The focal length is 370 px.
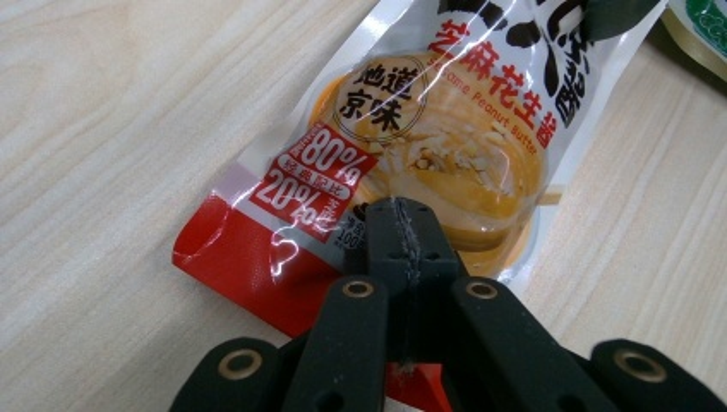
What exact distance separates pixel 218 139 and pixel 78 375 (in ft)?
0.23

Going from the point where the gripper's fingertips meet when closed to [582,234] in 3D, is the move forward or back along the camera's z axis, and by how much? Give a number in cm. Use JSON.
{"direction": "forward", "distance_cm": 1.9}

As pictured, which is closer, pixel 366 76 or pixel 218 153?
pixel 366 76

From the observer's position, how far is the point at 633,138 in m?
0.15

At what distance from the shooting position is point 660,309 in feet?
0.43

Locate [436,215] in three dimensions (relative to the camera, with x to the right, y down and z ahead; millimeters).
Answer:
(18, 2, 91)

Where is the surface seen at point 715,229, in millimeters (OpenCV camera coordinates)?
(139, 9, 146)

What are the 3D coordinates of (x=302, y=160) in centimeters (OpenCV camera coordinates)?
(-1.4, -1.1, 8.6)

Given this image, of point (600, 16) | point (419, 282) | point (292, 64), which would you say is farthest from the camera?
point (292, 64)

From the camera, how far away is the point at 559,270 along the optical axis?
12.7 cm

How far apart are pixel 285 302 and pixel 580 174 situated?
0.387 ft

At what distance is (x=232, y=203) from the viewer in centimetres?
8.3

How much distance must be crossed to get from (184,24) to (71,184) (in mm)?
60

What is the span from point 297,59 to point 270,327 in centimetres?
8.6

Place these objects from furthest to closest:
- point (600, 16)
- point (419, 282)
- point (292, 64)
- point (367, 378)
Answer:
point (292, 64) > point (600, 16) > point (419, 282) > point (367, 378)

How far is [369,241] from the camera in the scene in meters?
0.08

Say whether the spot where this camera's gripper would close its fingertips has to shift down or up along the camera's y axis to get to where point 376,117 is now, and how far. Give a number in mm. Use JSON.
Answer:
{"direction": "up", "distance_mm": 30}

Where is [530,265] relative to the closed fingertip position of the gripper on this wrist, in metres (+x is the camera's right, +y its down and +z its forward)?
(0.046, 0.012, 0.010)

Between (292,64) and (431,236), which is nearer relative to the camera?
(431,236)

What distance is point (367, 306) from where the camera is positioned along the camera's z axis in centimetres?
6.6

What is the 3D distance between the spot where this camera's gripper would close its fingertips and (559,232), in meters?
0.06

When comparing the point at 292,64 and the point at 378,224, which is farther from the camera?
the point at 292,64

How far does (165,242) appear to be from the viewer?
0.336 feet

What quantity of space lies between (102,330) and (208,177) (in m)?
0.05

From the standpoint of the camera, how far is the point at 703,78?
0.543ft

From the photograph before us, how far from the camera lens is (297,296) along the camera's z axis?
0.277 ft

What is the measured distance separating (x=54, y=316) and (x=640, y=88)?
0.22 m
